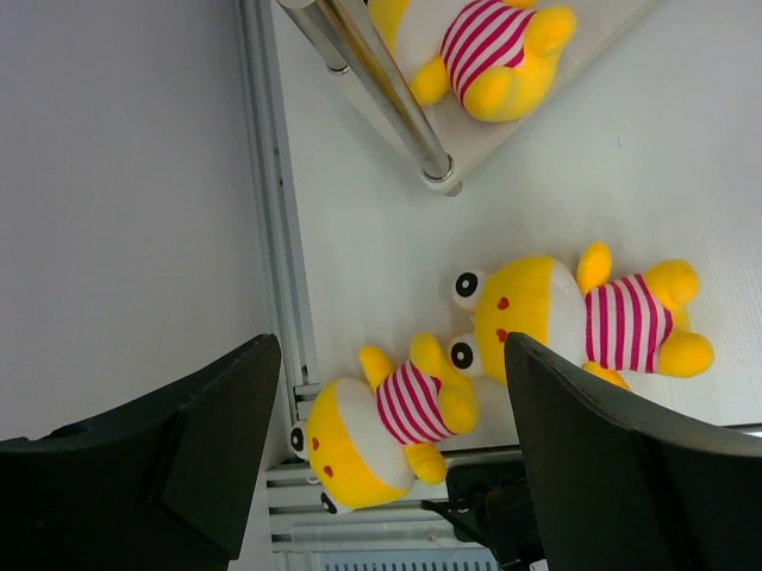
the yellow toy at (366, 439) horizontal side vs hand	left
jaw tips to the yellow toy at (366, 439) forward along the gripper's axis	8.4 centimeters
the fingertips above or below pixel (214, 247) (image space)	below
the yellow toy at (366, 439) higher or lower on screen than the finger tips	lower
